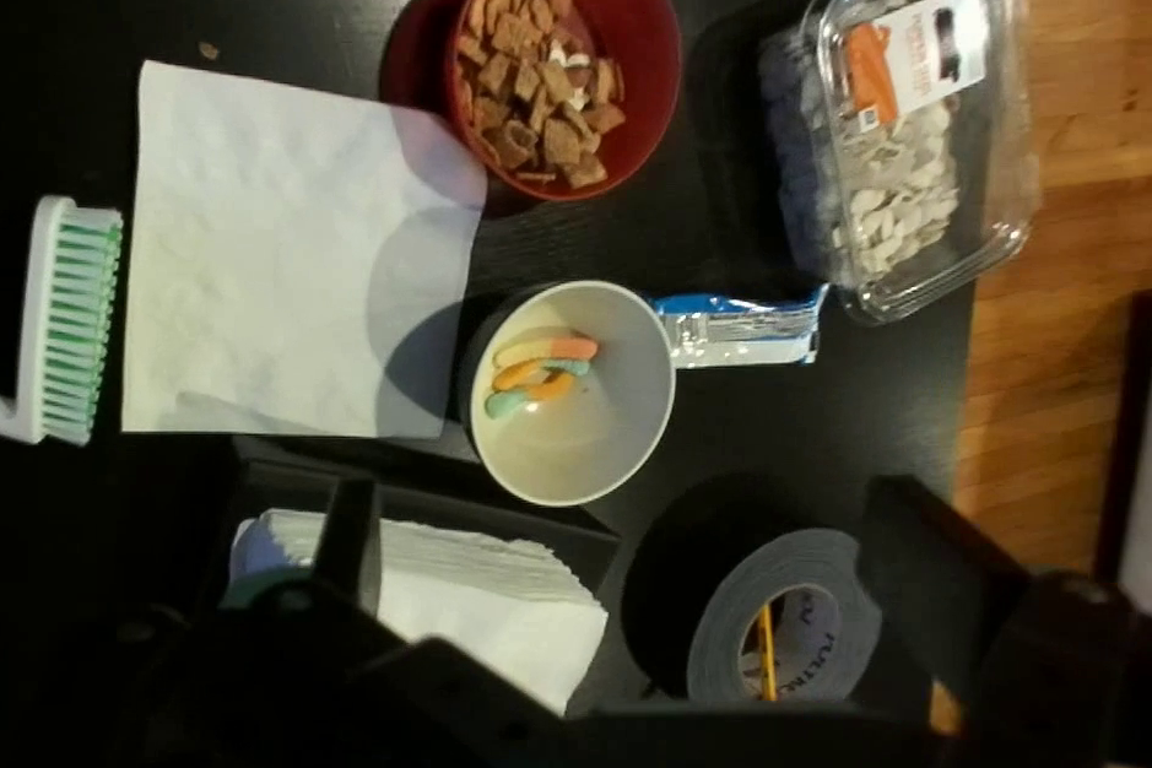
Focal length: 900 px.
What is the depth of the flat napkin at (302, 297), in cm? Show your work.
True span ≈ 16.7 cm
Endpoints: (294, 434), (315, 90)
Span in pixels = sqrt((315 - 294)^2 + (434 - 90)^2) = 345 px
Depth = focal length * true span / span in pixels = 900 * 16.7 / 345 = 43.6 cm
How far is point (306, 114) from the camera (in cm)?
42.1
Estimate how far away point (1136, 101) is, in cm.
170.1
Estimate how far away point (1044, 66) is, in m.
1.596
